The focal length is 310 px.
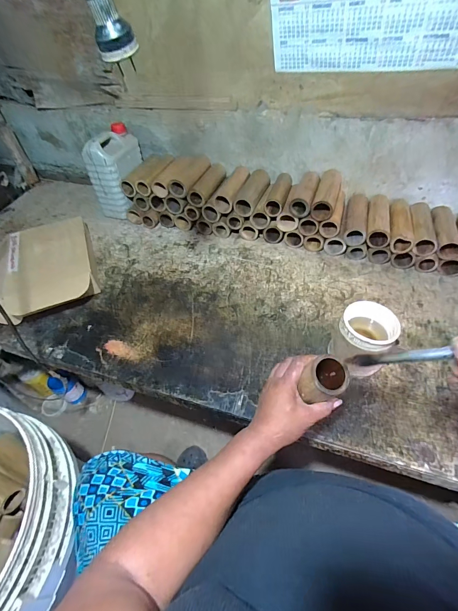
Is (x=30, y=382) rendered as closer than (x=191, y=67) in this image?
No

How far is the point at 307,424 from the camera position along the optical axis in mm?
431

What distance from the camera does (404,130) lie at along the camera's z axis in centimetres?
76.0

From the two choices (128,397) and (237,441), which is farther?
(128,397)

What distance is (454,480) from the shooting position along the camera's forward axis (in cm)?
48.8

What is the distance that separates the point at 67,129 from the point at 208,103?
1.765 feet

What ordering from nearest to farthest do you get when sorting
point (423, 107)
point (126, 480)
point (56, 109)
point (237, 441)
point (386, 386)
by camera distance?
point (237, 441) → point (126, 480) → point (386, 386) → point (423, 107) → point (56, 109)

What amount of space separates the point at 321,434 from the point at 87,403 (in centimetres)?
97.7

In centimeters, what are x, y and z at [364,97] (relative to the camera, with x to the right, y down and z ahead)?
(33.2, -51.0, 75.8)

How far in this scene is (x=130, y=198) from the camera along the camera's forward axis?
0.963 meters

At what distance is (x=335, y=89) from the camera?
0.765 meters

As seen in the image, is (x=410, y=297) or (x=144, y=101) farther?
(x=144, y=101)

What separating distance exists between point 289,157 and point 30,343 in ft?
2.741

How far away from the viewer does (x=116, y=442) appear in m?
1.114

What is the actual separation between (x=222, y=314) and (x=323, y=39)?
651mm

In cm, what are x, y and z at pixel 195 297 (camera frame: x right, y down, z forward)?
(-8.4, -1.9, 77.9)

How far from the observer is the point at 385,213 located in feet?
2.696

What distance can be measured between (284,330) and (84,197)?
2.980ft

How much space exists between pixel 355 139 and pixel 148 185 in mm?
576

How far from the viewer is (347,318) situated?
1.859 ft

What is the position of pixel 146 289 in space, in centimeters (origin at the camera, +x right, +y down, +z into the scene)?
(-21.7, -4.1, 81.4)

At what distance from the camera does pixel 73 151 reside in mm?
1139

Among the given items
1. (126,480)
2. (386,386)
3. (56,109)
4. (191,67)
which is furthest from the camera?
(56,109)
